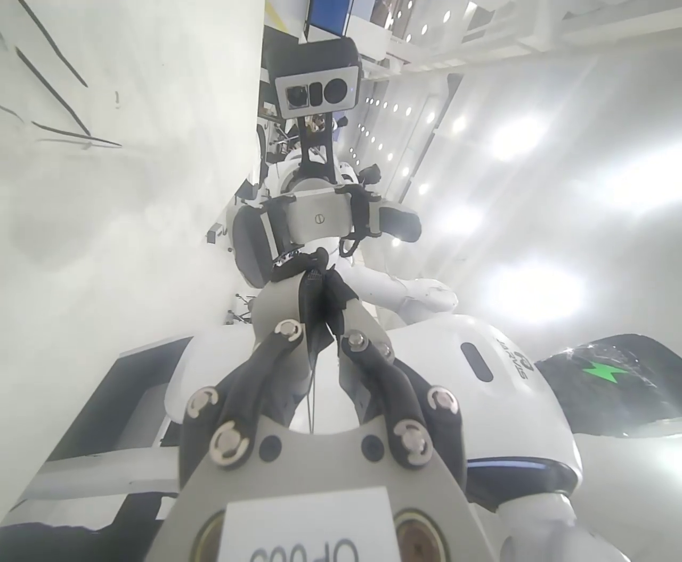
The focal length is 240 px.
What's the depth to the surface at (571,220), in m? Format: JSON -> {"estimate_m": 3.424}
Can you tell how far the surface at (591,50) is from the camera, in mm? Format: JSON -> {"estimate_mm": 3368}
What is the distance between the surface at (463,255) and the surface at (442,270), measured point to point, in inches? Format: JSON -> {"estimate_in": 19.7}
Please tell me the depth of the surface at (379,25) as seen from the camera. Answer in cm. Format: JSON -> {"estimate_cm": 471.0}
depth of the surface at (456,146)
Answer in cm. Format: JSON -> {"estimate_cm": 498.7}
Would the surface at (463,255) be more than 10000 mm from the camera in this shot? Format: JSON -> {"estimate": false}
